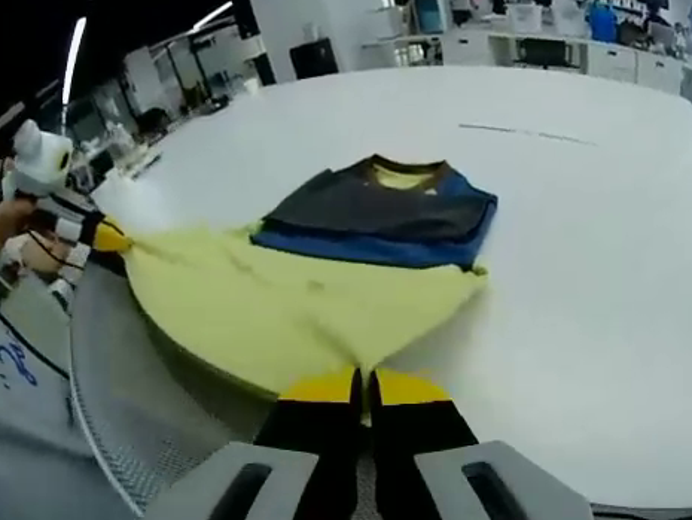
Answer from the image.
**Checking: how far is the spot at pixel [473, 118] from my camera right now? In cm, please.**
About 60.2 centimeters from the camera.

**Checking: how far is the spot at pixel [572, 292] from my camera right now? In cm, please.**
About 25.8 centimeters from the camera.

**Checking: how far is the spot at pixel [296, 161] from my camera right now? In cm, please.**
About 64.9 centimeters from the camera.

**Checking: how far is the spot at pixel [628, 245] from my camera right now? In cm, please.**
About 26.3 centimeters from the camera.

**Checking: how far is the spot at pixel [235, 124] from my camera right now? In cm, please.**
About 110.5 centimeters from the camera.

